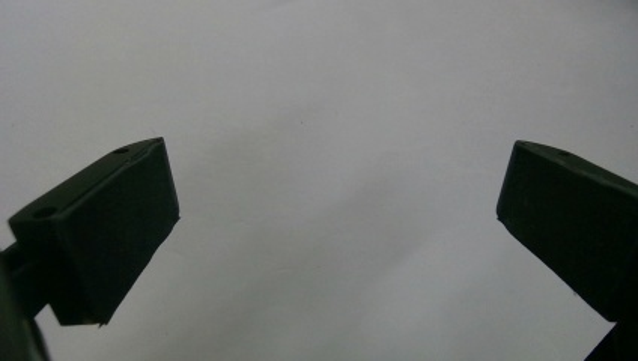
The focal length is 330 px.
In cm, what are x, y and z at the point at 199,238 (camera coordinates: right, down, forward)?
(-5.9, 2.8, 16.0)

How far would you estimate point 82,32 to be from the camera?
224 mm

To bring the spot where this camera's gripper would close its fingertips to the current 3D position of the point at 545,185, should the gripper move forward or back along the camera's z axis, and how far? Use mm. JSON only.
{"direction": "back", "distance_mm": 38}

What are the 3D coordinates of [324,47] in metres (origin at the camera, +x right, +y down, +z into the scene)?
(0.004, -0.096, 0.234)

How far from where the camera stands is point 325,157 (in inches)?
7.44

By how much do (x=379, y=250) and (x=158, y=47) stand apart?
0.198 m

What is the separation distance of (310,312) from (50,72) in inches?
8.54

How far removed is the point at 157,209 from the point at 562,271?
92mm

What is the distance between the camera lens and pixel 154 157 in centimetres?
8.0

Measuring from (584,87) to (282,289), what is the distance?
252mm

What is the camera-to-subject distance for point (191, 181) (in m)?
0.175

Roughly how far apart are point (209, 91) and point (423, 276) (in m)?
0.166

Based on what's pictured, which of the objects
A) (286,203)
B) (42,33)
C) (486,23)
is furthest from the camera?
(486,23)

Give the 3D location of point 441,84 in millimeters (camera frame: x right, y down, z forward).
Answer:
(84, -66, 224)

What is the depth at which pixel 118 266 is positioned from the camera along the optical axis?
2.61 inches

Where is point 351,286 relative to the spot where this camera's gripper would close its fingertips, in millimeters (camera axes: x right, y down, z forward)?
(11, 55, 47)

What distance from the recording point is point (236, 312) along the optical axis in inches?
5.73

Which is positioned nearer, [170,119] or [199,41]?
[170,119]

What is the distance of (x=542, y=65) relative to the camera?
9.52 inches

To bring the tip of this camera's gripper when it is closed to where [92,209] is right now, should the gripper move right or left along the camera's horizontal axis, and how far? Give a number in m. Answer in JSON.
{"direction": "left", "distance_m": 0.046}

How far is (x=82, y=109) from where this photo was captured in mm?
193

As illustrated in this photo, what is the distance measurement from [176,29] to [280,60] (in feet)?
0.264

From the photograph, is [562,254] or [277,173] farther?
[277,173]

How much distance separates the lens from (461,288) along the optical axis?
0.158 m

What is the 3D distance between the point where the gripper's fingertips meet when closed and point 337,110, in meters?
0.107

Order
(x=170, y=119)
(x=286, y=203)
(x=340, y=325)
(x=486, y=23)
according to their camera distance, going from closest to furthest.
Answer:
(x=340, y=325) < (x=286, y=203) < (x=170, y=119) < (x=486, y=23)
